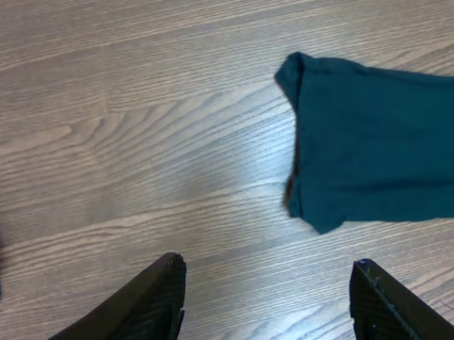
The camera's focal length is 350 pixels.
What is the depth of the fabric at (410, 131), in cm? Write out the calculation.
Actual span ≈ 19.4 cm
Edge pixels: (404, 71), (419, 220)
Span in the image = √((419 - 404)² + (220 - 71)²) = 150 px
Depth = focal length · actual span / span in the image = 350 · 19.4 / 150 = 45.3 cm
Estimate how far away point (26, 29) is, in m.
0.421
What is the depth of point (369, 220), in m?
0.434
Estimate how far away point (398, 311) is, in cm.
6.4
